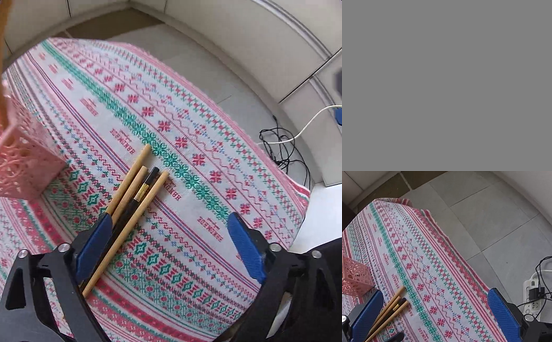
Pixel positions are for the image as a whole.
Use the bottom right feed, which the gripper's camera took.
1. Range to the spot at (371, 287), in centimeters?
around 30.2 cm
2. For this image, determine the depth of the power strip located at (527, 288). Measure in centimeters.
around 41.1 cm
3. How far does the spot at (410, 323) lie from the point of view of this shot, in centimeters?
around 24.8 cm
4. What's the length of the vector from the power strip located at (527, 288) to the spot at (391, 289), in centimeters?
around 44.2 cm
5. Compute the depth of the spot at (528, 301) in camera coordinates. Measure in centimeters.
around 39.2 cm
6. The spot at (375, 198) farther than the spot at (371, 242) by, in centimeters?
around 54.2 cm
